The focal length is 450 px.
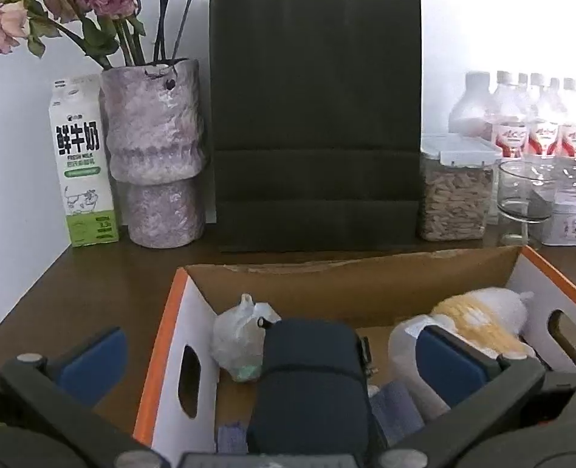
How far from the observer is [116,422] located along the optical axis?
1.013 feet

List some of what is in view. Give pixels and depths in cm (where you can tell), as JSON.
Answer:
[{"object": "dark navy pouch", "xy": [312, 383], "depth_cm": 26.8}, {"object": "grain jar", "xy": [455, 190], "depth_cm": 55.5}, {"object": "glass", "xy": [522, 200]}, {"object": "crumpled plastic bag", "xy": [242, 333], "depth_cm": 32.8}, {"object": "milk carton", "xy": [84, 163], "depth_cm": 55.8}, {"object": "open cardboard box", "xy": [354, 279], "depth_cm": 40.2}]

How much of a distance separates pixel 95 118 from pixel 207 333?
343 mm

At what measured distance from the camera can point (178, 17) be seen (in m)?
0.557

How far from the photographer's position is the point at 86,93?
0.535 meters

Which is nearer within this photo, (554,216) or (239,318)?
(239,318)

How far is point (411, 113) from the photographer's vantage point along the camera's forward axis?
0.508m

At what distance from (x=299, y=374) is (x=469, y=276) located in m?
0.221

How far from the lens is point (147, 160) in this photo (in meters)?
0.529

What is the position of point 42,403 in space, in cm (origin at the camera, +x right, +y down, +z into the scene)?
(-4.5, 3.2, 7.1)

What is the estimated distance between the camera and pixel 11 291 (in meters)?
0.755

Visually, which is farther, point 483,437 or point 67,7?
point 67,7

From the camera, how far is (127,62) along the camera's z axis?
0.487 meters

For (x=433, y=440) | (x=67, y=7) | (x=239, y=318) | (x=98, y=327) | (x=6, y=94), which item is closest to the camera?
(x=433, y=440)

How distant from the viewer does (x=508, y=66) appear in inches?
23.29

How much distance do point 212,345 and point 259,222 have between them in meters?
0.252

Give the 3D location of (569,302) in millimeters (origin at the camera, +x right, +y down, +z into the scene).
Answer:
(237, 59, 327)

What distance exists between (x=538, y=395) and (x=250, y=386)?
28.5 centimetres
